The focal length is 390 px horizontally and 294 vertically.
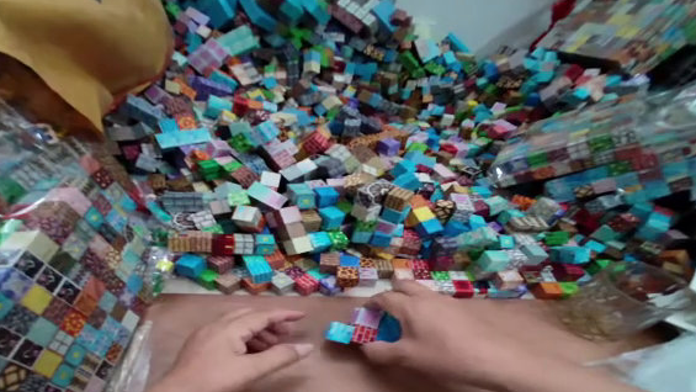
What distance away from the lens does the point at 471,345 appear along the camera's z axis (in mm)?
236

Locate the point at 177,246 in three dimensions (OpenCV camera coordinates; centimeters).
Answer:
(-16.2, 6.0, 35.8)

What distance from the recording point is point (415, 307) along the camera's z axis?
0.275 meters

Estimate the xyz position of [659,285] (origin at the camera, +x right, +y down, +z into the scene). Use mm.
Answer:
(354, 135, 463)

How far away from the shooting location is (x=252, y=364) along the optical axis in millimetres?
239

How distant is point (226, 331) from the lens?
0.263 m

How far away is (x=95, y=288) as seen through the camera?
273mm

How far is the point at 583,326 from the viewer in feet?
1.263

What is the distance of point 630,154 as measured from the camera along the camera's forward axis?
483 millimetres

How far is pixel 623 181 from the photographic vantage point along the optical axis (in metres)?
0.505

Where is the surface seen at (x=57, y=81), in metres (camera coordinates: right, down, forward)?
(-0.207, -0.104, 0.302)

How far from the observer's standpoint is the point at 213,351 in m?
0.245
